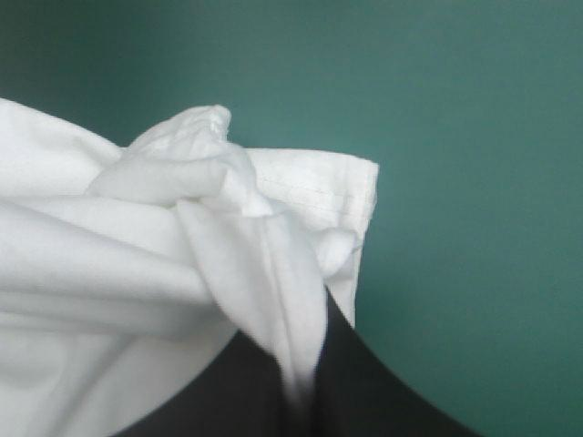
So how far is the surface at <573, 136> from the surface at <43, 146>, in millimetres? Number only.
215

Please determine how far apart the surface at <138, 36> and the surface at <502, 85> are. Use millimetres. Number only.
158

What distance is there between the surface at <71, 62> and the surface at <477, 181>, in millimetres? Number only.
180

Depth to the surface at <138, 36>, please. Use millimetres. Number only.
196

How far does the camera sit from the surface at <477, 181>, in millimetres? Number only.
189

